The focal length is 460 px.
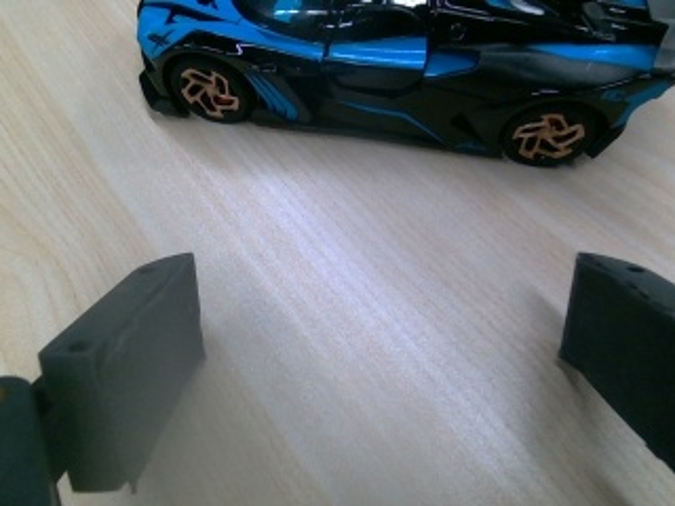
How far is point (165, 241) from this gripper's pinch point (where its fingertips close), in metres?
0.05

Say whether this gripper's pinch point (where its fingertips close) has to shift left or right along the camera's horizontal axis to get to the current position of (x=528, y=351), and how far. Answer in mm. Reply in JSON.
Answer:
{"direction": "right", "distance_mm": 33}

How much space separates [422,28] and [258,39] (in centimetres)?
4.1

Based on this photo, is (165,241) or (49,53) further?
(49,53)

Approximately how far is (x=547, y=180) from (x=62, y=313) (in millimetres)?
126

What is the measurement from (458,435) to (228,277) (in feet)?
0.20

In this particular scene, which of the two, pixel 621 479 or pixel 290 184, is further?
pixel 290 184

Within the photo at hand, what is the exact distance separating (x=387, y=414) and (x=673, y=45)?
10.1cm

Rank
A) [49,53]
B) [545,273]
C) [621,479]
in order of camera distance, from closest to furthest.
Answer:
1. [621,479]
2. [545,273]
3. [49,53]

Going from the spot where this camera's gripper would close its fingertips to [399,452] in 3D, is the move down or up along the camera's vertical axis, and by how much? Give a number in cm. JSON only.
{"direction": "down", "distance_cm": 3.4}

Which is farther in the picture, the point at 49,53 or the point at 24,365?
the point at 49,53

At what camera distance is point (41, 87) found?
0.470 ft

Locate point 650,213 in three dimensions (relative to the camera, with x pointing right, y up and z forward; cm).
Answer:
(8.1, 1.0, 11.7)

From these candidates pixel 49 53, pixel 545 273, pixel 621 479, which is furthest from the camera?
pixel 49 53

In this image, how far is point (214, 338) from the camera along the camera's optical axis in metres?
0.10

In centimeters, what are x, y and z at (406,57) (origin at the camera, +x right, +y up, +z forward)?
(1.6, 4.6, 10.8)

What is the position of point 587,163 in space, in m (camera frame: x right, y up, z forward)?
(0.069, 0.025, 0.125)

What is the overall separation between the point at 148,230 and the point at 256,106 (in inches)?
1.77

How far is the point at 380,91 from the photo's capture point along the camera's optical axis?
11.4cm

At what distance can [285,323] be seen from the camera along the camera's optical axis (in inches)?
4.13

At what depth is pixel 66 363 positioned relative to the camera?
0.175ft

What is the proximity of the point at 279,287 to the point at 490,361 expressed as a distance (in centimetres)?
5.1

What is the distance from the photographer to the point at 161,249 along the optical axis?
115 millimetres

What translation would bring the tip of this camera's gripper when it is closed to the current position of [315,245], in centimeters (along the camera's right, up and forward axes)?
(-1.5, 0.8, 0.2)

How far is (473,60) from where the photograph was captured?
10.6 centimetres

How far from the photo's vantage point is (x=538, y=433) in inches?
3.65

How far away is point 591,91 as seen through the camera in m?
0.10
